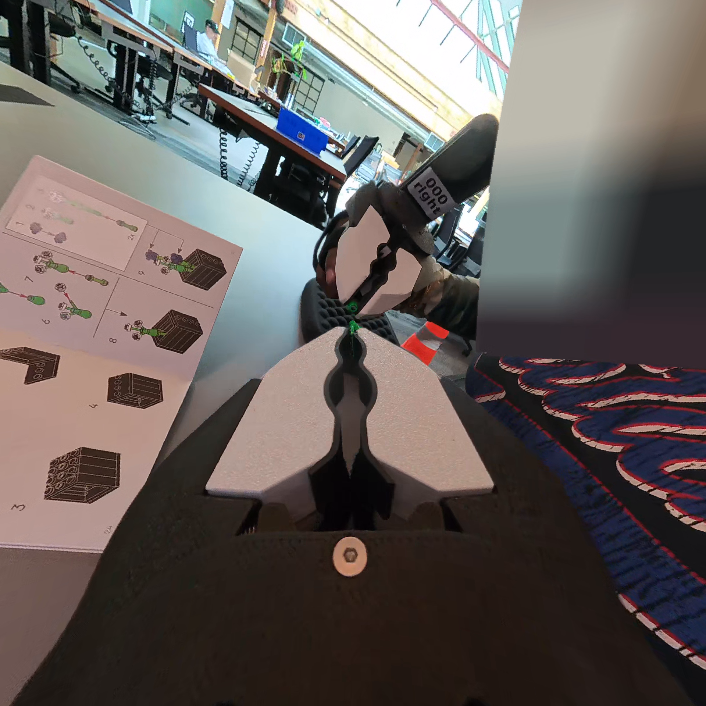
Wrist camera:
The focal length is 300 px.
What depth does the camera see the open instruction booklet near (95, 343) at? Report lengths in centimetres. 17.8
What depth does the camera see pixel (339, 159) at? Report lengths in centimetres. 224.0
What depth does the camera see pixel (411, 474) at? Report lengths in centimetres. 6.6
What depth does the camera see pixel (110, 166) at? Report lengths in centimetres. 39.2
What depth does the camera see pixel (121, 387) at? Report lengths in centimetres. 17.1
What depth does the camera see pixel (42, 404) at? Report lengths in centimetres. 14.5
